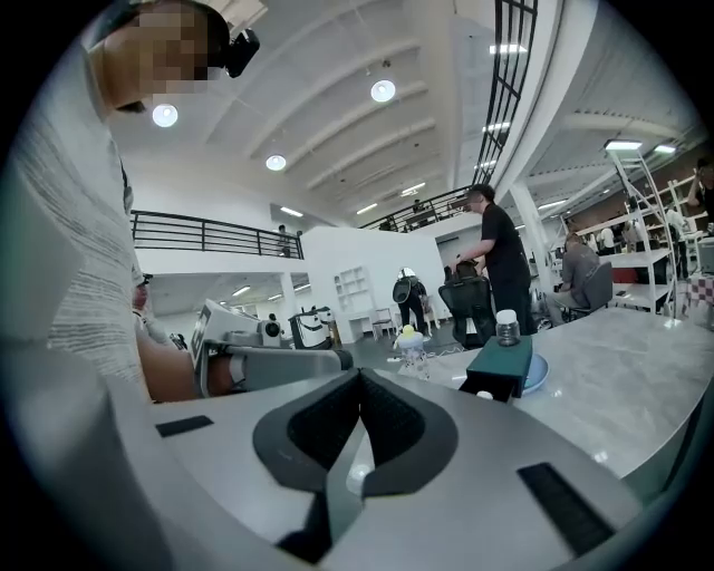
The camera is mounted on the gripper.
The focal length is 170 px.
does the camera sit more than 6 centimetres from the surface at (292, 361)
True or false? true
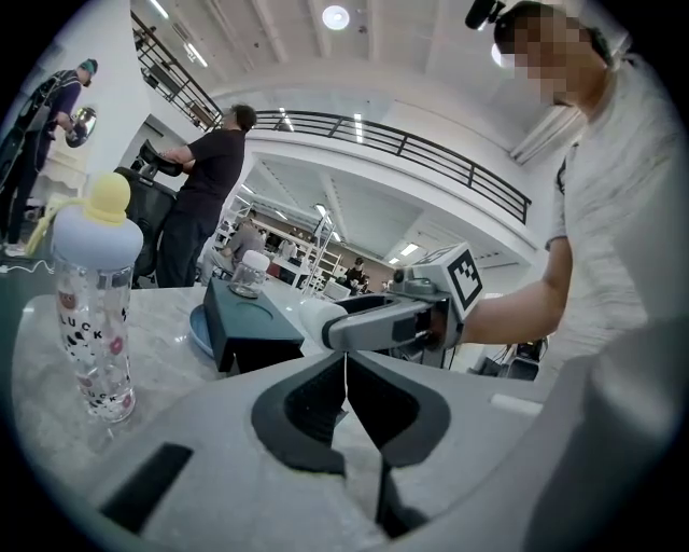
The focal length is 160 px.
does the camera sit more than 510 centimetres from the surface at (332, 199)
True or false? false
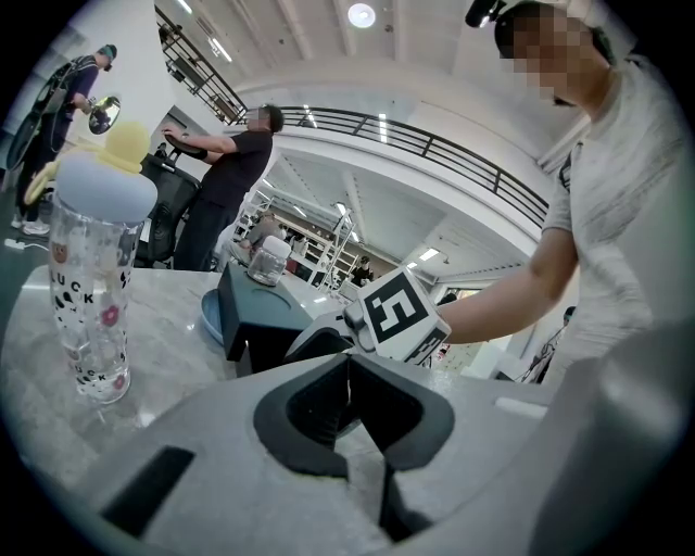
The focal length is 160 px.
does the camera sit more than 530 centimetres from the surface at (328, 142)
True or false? false
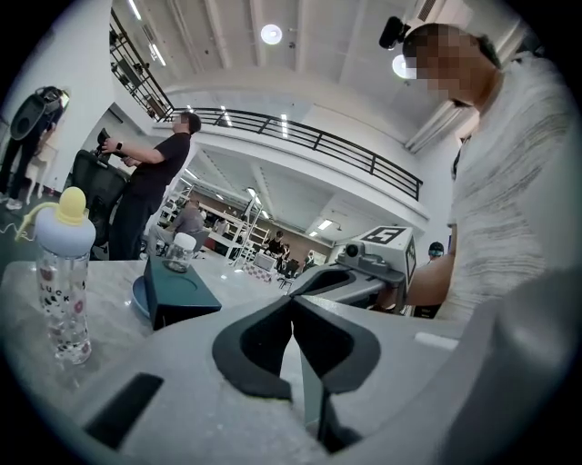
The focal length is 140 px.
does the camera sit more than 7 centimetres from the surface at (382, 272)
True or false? true
